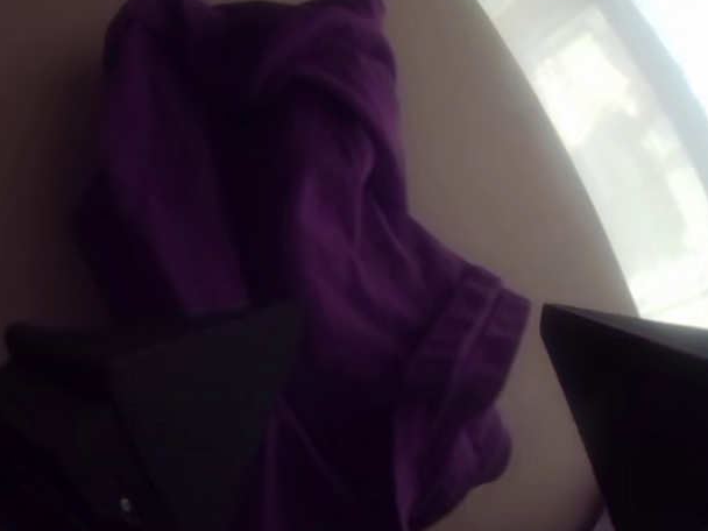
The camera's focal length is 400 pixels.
Q1. Looking at this photo, what's the depth of the point at (402, 39) in millimeters? No need to be exact.
A1. 327mm

Q2. Camera-to-point at (604, 528) range in millimeters? No need to be exact.
A2. 215mm

Q3. Work out whether the point at (575, 344) or the point at (93, 154) is the more distant one.
A3. the point at (93, 154)

Q4. Could you estimate how far the point at (533, 287) is from the camera in millimeters? No need to be exact.
A4. 301mm

Q5. From the camera's point of view, is the point at (597, 100) more than 200mm away?
A5. yep

